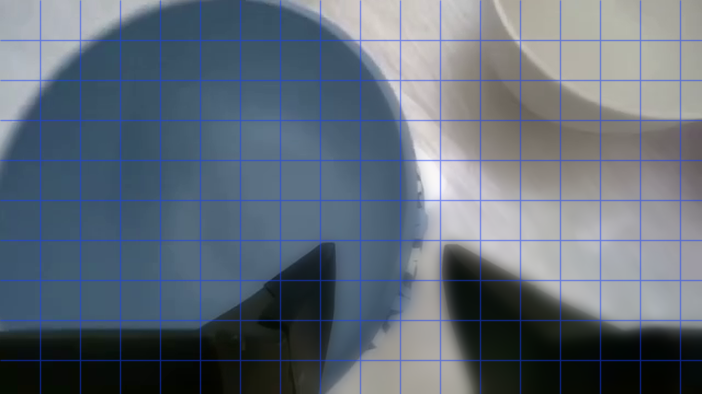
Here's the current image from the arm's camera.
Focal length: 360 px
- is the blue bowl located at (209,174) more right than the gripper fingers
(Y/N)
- N
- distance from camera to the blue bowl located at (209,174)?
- 18.4 centimeters
